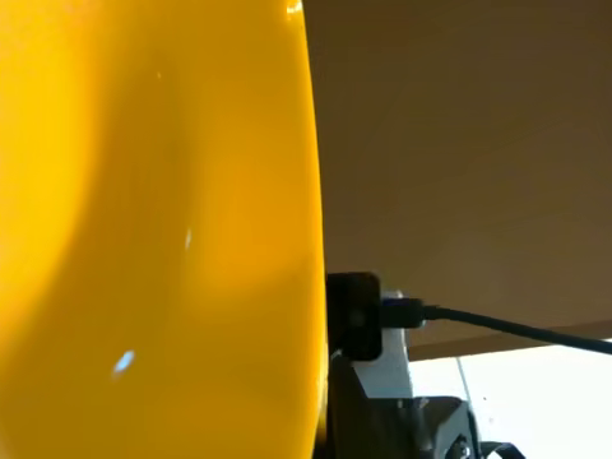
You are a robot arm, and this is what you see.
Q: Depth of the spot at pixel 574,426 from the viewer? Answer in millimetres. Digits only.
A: 2375
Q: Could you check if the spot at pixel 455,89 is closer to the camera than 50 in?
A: yes
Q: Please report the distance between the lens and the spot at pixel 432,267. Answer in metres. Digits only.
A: 0.618
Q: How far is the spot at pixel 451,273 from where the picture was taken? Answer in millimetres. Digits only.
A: 610
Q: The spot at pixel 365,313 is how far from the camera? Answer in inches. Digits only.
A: 8.2
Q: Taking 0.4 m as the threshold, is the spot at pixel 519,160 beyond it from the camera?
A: yes
